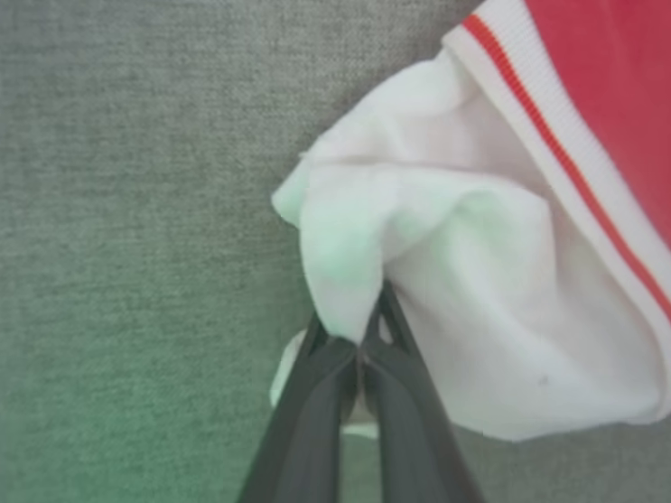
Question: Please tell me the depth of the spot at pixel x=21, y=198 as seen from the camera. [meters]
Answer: 0.095

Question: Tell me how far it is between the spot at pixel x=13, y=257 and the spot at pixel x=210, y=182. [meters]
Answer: 0.043

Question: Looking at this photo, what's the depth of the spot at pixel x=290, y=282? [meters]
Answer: 0.104

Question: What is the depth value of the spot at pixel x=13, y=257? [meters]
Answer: 0.096

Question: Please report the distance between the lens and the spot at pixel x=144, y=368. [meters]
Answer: 0.103

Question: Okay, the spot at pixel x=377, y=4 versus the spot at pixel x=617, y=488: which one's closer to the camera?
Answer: spot at pixel x=377, y=4

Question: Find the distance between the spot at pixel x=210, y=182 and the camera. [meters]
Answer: 0.100

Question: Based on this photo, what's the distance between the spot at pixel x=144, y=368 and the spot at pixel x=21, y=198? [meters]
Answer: 0.045

